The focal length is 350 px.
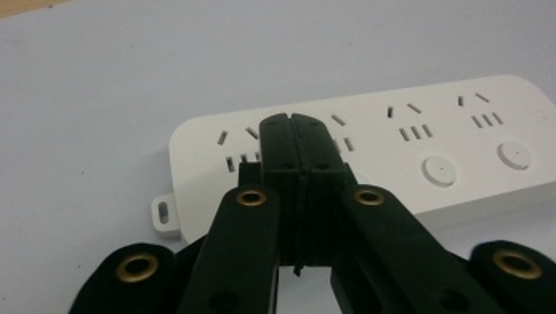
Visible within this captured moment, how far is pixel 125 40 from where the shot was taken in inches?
8.99

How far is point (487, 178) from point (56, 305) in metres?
0.193

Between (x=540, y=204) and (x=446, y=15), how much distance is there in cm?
17.0

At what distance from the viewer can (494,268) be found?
2.42 inches

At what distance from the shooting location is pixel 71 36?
226 millimetres

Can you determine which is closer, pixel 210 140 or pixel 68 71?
pixel 210 140

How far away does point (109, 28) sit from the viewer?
23.4cm

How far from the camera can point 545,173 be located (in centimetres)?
16.5

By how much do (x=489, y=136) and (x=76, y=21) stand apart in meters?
0.265

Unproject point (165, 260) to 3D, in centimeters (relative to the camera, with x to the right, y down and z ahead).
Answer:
(-2.1, 1.9, 6.3)

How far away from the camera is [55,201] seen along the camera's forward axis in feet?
0.527

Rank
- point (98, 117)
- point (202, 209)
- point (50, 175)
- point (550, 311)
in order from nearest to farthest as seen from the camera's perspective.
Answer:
point (550, 311)
point (202, 209)
point (50, 175)
point (98, 117)

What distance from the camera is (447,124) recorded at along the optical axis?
0.575ft

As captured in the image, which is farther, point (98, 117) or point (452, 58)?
point (452, 58)

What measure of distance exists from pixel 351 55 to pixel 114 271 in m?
0.221

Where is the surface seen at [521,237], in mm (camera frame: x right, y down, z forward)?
(123, 41, 179)

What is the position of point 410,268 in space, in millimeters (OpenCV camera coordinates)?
(22, 19, 59)

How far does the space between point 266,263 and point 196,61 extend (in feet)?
0.624

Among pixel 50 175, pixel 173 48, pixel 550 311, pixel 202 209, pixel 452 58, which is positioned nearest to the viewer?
pixel 550 311

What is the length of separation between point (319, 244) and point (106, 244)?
0.110 meters

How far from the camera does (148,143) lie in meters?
0.185

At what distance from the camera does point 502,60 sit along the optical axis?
0.855 ft

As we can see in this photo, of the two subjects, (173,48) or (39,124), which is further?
(173,48)
